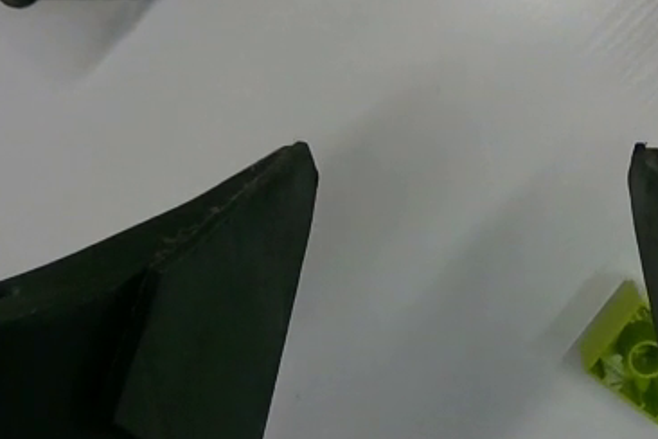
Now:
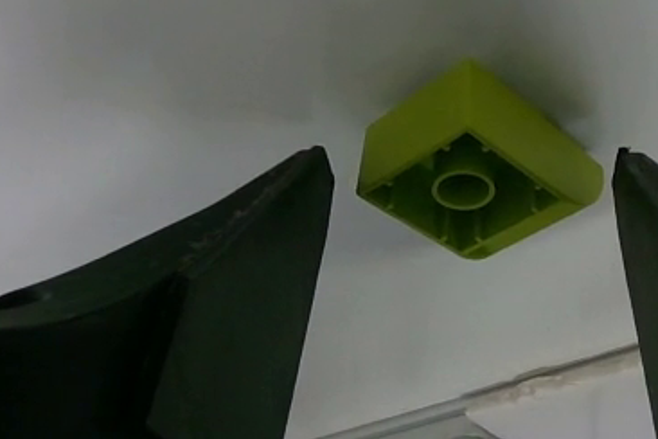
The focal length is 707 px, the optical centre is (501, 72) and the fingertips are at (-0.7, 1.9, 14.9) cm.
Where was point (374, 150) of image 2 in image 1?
[594, 335]
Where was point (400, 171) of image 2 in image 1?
[609, 347]
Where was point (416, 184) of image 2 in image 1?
[623, 364]
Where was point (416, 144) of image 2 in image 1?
[619, 324]
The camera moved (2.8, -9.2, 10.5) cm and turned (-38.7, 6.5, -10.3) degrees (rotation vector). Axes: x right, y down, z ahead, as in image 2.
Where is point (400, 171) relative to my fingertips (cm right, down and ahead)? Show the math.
Same point in image 1: (609, 347)
Lens distortion: small
With the camera's turn undone = (609, 347) rotated by (38.7, -6.5, 10.3) degrees = (518, -141)
Parallax in y = -141 - 171 = -312 px
Pixels from centre = -141 - 72 = -213 px
Depth = (focal length · move down - pixels from centre · move ahead) / parallax = (707 · (-9.2) - (-213) · 10.5) / (-312) = (-6504.4 - (-2236.5)) / (-312) = -4267.9 / (-312) = 13.7 cm
Right of the camera = (x - centre x) · depth / focal length = (400 - 501) · 13.7 / 707 = -2.0 cm
Down from the camera = (y - centre y) · depth / focal length = (171 - 72) · 13.7 / 707 = 1.9 cm
From the fingertips = (right, down, depth) - fingertips = (-2.0, 1.9, 13.7) - (-0.7, 1.9, 14.9) = (-1.3, 0.0, -1.2) cm
If I closed now, would that point be between the fingertips? yes
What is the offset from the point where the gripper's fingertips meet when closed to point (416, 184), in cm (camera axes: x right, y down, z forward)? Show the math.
Same point in image 1: (623, 364)
Lens distortion: small
With the camera's turn undone = (623, 364) rotated by (38.7, -6.5, 10.3) degrees = (527, -123)
Parallax in y = -123 - 184 = -307 px
Pixels from centre = -123 - 72 = -195 px
Depth = (focal length · move down - pixels from centre · move ahead) / parallax = (707 · (-9.2) - (-195) · 10.5) / (-307) = (-6504.4 - (-2047.5)) / (-307) = -4456.9 / (-307) = 14.5 cm
Right of the camera = (x - centre x) · depth / focal length = (416 - 501) · 14.5 / 707 = -1.7 cm
Down from the camera = (y - centre y) · depth / focal length = (184 - 72) · 14.5 / 707 = 2.3 cm
From the fingertips = (right, down, depth) - fingertips = (-1.7, 2.3, 14.5) - (-0.7, 1.9, 14.9) = (-1.0, 0.4, -0.4) cm
If I closed now, would that point be between the fingertips? yes
